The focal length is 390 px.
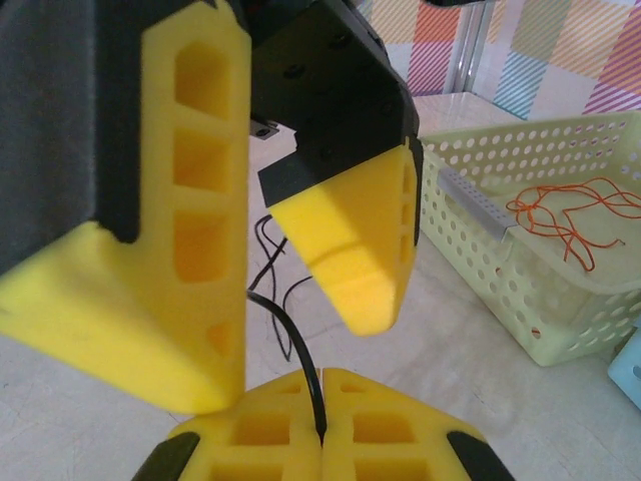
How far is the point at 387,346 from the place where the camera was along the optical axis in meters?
0.273

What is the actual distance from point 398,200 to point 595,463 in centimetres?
20.6

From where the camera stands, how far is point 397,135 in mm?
127

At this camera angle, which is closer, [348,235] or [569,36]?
[348,235]

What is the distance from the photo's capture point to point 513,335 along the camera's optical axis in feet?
0.913

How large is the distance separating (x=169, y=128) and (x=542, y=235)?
15.60 inches

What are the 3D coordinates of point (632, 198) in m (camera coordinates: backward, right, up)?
(-0.424, 0.344, 0.047)

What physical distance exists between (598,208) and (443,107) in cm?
31.7

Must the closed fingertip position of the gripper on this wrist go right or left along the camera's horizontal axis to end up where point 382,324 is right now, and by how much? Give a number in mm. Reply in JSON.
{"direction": "right", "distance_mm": 20}

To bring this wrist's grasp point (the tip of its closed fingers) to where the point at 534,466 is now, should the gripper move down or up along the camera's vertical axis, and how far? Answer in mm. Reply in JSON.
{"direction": "down", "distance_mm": 88}

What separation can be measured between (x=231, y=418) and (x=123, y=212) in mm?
42

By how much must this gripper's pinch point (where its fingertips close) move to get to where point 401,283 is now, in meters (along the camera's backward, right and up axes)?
(-0.037, 0.027, 0.022)

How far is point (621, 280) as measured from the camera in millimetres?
327

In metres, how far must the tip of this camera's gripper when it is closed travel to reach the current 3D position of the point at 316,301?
0.212

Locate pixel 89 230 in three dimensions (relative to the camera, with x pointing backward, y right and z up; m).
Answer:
(-0.042, -0.024, 0.001)

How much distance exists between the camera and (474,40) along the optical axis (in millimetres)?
706

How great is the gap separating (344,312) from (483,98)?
72.1cm

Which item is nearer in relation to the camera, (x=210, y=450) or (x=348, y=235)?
(x=210, y=450)

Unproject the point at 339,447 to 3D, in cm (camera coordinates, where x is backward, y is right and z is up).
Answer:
(-5.9, 0.4, -3.1)

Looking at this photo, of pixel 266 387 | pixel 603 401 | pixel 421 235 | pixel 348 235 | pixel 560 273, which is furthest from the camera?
pixel 421 235

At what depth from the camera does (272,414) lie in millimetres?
71

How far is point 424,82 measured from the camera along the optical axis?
74.7cm

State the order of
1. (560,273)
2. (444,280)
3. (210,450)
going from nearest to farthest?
(210,450), (560,273), (444,280)

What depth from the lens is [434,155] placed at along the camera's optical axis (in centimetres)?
32.3

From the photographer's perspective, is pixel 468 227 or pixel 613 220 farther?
pixel 613 220

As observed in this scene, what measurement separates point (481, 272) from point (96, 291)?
0.295 meters

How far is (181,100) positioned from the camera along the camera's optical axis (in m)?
0.060
